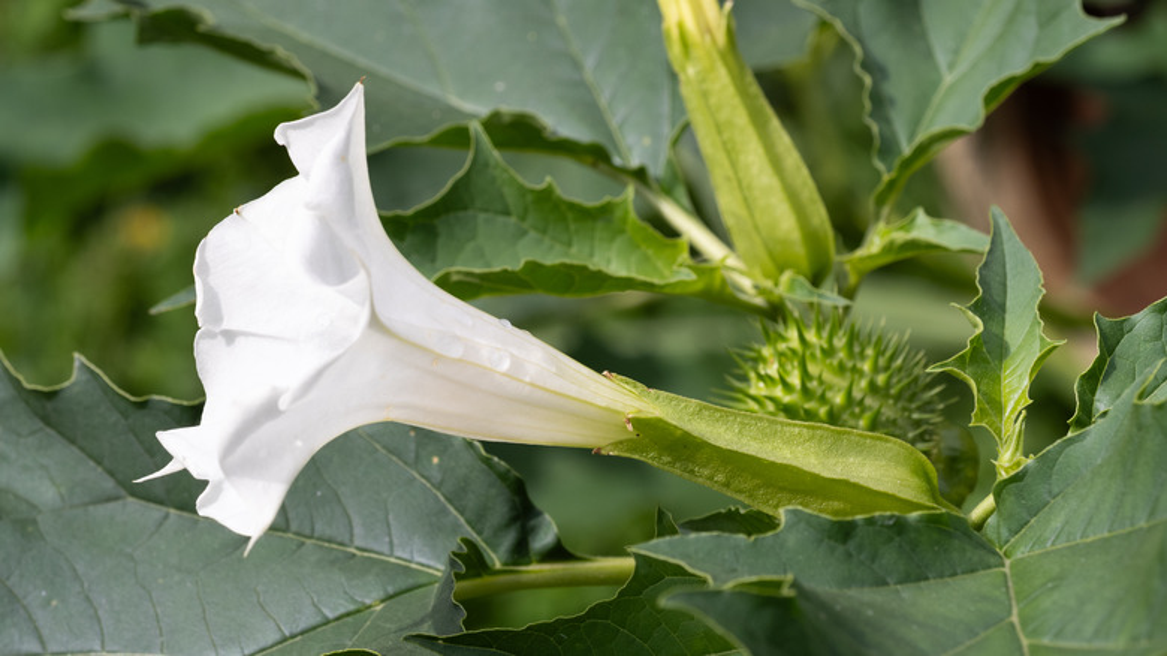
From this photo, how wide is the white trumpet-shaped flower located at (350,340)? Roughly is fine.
57mm
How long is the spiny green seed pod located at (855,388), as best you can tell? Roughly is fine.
38mm
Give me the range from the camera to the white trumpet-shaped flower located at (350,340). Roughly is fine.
220mm
